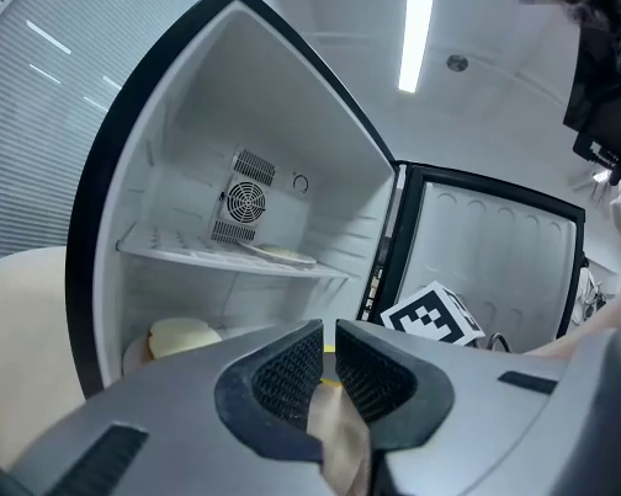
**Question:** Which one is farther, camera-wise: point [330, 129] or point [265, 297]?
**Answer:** point [265, 297]

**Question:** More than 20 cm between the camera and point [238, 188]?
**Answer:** Yes.

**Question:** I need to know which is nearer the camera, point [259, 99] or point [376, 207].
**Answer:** point [259, 99]

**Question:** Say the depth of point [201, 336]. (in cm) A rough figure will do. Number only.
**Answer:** 25

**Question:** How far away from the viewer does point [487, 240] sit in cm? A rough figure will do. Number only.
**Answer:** 25

